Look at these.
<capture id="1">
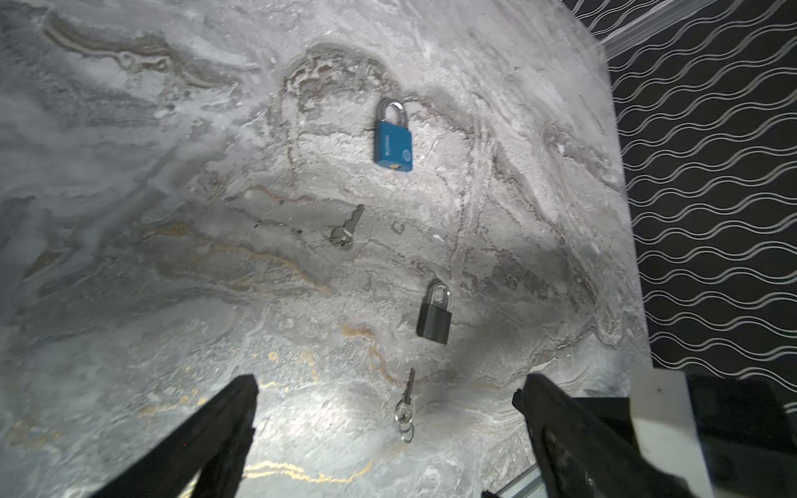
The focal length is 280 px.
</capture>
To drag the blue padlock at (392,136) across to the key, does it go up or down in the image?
down

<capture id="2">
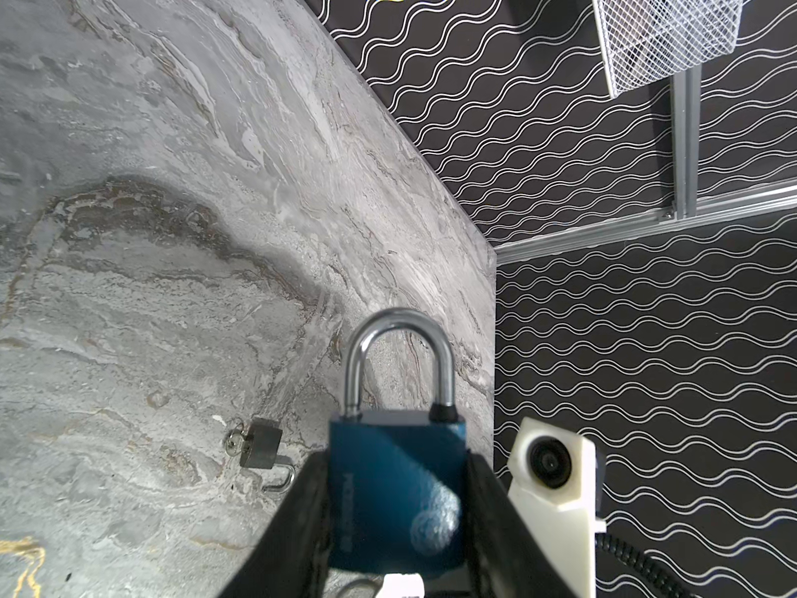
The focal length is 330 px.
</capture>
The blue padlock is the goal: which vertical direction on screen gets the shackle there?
down

